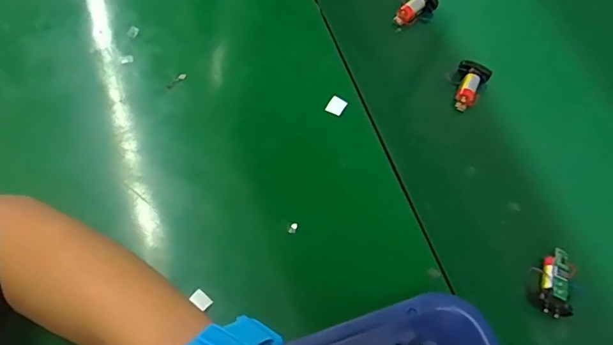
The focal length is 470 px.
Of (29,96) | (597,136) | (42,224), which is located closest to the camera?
(42,224)

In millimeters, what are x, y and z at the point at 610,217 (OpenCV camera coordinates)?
(346, 51, 531)

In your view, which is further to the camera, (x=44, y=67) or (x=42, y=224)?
(x=44, y=67)

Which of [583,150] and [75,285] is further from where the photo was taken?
[583,150]

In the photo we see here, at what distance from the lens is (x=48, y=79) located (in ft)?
1.370

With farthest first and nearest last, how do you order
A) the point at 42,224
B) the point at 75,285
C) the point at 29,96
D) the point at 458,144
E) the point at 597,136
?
1. the point at 458,144
2. the point at 597,136
3. the point at 29,96
4. the point at 42,224
5. the point at 75,285

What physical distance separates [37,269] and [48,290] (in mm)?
14

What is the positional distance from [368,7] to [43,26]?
1.207 ft

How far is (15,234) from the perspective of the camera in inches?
10.32

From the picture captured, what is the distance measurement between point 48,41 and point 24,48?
0.021m

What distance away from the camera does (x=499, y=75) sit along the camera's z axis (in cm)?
60.2

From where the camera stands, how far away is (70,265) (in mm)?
253

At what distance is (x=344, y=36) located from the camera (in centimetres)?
60.4

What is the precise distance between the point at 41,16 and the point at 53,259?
0.300 metres

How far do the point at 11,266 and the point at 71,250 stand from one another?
0.029 m

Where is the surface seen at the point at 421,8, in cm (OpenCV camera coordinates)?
(12.7, -18.0, 51.3)

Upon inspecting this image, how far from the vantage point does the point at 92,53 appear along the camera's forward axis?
43.6cm

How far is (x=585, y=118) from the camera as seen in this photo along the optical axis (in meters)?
0.562

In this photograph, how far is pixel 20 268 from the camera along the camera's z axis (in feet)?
0.814

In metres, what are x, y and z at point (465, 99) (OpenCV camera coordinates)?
(0.158, -0.072, 0.464)

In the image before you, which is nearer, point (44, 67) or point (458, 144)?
point (44, 67)

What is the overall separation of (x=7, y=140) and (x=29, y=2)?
0.151 m

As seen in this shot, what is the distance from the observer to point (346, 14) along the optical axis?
59.6 centimetres
